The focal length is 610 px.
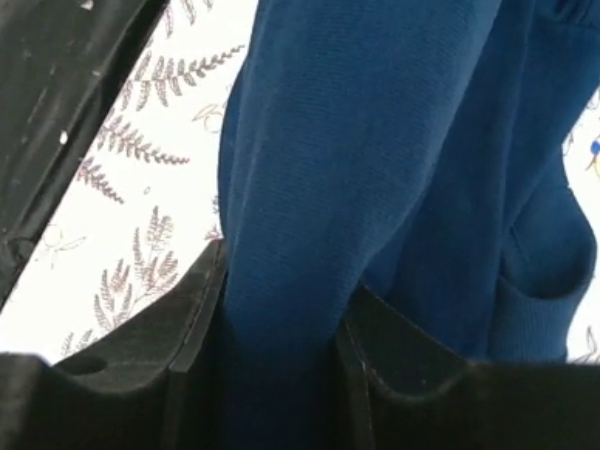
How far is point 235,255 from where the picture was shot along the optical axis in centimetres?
10.6

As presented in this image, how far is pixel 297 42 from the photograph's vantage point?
0.107 metres

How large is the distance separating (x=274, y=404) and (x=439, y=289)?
74mm

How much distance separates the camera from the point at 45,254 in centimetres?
21.8

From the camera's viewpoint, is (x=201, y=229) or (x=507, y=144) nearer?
(x=507, y=144)

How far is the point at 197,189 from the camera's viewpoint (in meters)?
0.205

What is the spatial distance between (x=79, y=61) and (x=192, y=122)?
54mm

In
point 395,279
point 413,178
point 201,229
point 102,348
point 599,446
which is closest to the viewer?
point 599,446

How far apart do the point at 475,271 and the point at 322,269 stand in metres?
0.074

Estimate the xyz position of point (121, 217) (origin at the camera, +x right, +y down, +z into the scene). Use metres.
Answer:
(-0.063, -0.003, 0.211)

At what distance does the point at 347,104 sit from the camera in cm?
10.1

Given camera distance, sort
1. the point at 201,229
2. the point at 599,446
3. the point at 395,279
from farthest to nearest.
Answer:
the point at 201,229 > the point at 395,279 > the point at 599,446

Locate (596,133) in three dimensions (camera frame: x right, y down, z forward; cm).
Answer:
(8.5, -2.6, 17.5)

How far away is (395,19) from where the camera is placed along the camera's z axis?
3.93 inches

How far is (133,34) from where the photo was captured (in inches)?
8.48

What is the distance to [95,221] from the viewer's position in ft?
0.701

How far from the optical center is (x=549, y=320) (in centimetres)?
17.0

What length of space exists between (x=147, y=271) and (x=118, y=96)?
0.207 ft

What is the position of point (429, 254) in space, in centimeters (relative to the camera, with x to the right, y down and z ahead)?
(3.4, 0.7, 16.2)

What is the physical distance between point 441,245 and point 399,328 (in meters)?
0.073

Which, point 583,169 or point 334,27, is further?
point 583,169

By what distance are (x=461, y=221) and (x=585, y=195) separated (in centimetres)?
4.2

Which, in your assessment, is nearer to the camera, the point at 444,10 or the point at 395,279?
the point at 444,10
